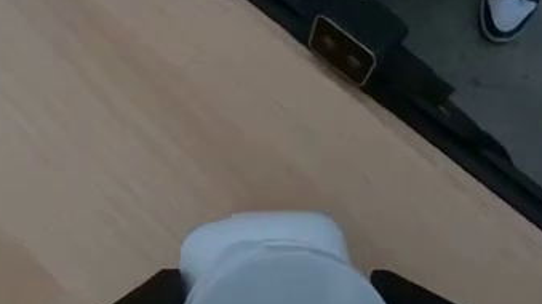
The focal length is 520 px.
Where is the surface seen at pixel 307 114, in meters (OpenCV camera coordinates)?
(0.013, -0.013, 0.191)

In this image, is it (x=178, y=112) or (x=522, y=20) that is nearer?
(x=178, y=112)

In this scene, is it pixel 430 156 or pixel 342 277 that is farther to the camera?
pixel 430 156

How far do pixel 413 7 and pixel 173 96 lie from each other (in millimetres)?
990

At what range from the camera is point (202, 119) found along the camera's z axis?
0.624 feet

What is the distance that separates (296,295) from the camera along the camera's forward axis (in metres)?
0.08

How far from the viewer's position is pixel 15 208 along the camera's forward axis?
0.18 metres

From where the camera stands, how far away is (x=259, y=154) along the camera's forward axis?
18.8cm

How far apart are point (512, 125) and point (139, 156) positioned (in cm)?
99.3

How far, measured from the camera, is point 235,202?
0.18 m

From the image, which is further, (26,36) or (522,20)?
(522,20)

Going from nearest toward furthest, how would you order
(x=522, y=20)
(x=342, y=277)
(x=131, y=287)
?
(x=342, y=277)
(x=131, y=287)
(x=522, y=20)

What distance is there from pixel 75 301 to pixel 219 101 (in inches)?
3.50

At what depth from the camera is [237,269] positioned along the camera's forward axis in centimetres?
8.4

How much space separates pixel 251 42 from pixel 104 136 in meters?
0.06

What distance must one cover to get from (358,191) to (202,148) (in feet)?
0.19

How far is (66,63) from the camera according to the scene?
0.20 metres

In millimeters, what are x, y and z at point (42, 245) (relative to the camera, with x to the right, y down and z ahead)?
(-83, 34, 181)

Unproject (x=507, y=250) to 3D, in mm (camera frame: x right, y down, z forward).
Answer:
(81, 34, 180)

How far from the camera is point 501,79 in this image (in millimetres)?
1054

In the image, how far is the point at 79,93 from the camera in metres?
0.19

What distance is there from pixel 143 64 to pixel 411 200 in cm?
10.9

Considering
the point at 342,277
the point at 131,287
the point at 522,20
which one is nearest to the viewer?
the point at 342,277
